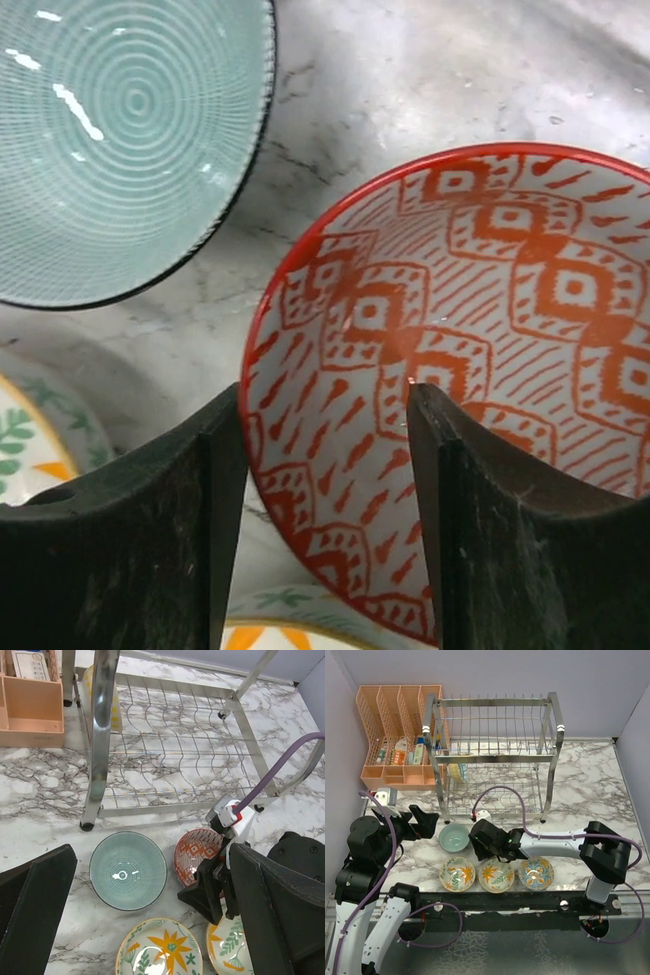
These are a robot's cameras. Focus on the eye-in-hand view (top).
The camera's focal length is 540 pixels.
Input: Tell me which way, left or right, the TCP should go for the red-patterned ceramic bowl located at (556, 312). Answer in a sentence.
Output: That's right.
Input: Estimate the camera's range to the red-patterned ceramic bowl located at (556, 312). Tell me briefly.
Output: Looks like 14.1 cm.
